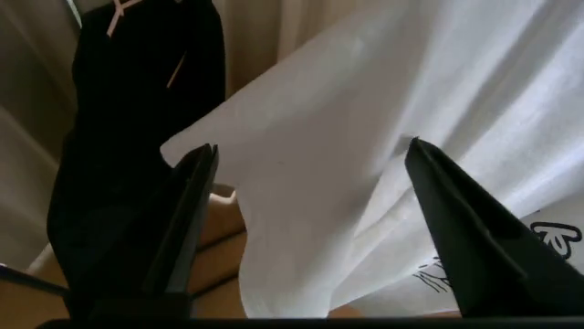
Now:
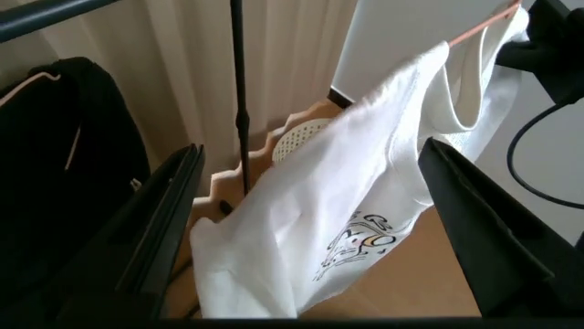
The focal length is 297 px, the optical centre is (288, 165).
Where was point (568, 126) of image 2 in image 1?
out of view
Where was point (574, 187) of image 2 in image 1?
out of view
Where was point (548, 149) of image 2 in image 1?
out of view
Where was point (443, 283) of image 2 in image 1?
out of view
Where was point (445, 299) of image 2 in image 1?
out of view
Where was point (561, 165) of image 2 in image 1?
out of view
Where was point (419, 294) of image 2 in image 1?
out of view
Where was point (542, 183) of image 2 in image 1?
out of view
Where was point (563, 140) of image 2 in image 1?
out of view
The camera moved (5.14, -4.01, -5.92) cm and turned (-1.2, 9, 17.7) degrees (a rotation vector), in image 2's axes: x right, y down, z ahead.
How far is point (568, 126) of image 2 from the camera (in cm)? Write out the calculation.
Same point in image 1: out of view, so can't triangulate
Depth by eye: about 108.5 cm
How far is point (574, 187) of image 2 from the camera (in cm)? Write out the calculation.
Same point in image 1: out of view, so can't triangulate
Depth by eye: about 119.3 cm
